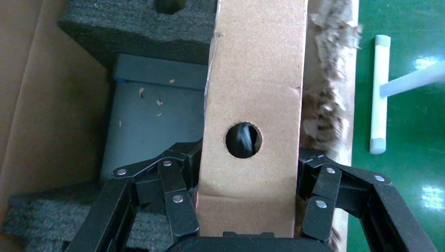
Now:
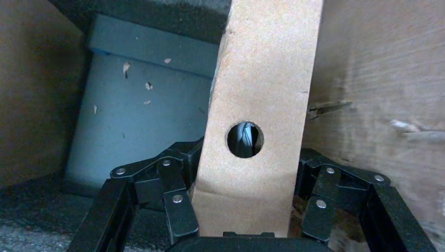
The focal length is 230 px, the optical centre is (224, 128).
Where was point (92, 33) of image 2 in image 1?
[115, 67]
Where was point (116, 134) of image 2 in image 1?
[137, 141]
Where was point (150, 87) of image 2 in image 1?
[160, 103]
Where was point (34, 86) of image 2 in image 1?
[76, 109]
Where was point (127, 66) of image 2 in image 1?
[142, 89]
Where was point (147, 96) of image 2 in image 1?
[158, 110]
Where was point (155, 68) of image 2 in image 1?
[163, 88]
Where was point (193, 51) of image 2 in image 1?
[191, 72]
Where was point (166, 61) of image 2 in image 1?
[170, 81]
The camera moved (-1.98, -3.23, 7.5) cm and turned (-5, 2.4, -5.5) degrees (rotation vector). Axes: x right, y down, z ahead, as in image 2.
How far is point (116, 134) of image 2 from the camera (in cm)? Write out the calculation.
Same point in image 1: (137, 141)
Lens distortion: small
With the camera's turn undone = (137, 141) rotated by (5, -2.4, 5.5) degrees = (126, 112)
Disparity in y = 112 - 134 = -22 px
Pixels from centre = 112 - 128 = -16 px
Depth = (focal length × move down - pixels from centre × move ahead) / disparity = (230 × (-3.23) - (-16) × 7.5) / (-22) = (-742.9 - (-120)) / (-22) = -622.9 / (-22) = 28.3 cm
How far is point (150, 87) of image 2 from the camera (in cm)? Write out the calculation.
Same point in image 1: (160, 103)
Lens distortion: small
With the camera's turn undone = (160, 103) rotated by (5, -2.4, 5.5) degrees = (152, 75)
Disparity in y = 75 - 87 = -12 px
Pixels from centre = 75 - 128 = -53 px
Depth = (focal length × move down - pixels from centre × move ahead) / disparity = (230 × (-3.23) - (-53) × 7.5) / (-12) = (-742.9 - (-397.5)) / (-12) = -345.4 / (-12) = 28.8 cm
